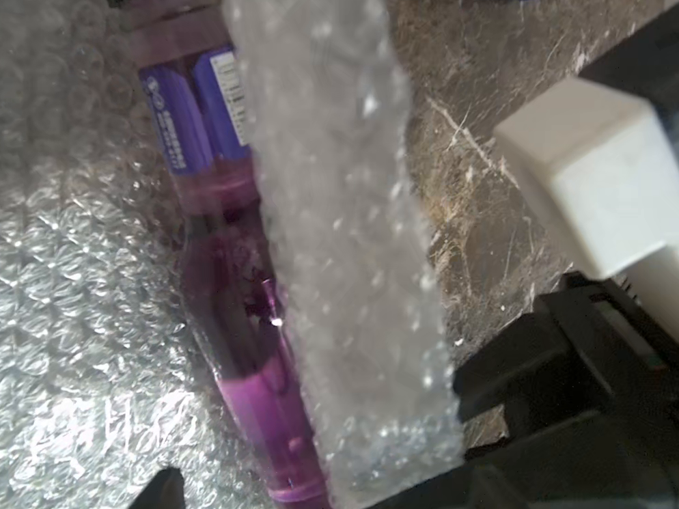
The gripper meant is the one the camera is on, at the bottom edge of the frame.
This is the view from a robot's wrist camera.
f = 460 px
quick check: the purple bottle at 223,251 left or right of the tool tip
left

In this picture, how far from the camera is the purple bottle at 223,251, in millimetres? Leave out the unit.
131

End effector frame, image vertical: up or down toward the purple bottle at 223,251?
up

